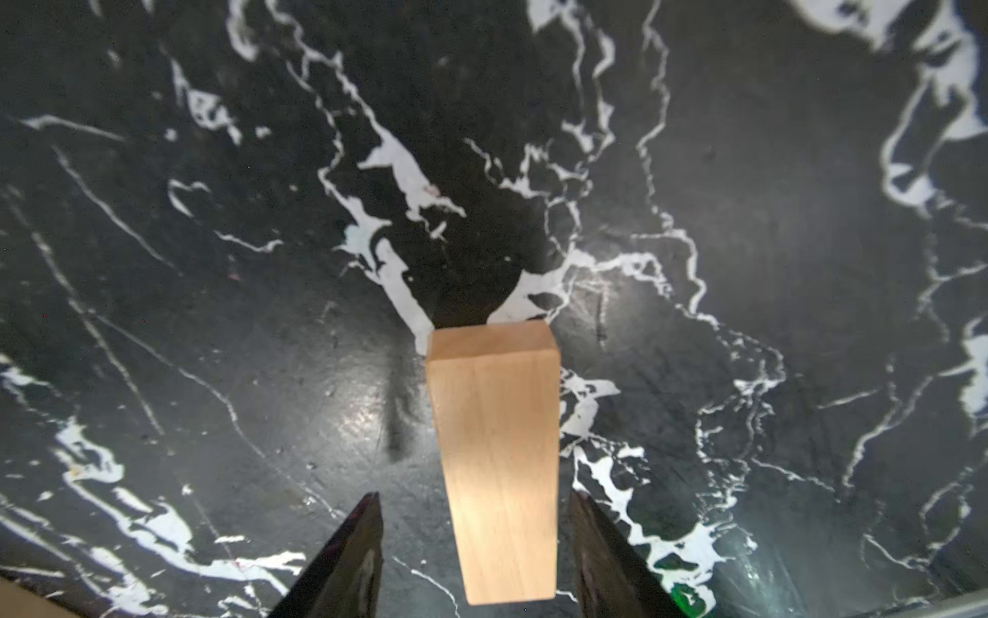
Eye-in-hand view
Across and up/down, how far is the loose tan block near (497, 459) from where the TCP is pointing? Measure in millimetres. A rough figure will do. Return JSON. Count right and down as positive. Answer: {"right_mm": 4, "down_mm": -19}
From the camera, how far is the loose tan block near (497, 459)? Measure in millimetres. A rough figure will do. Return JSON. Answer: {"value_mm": 86}
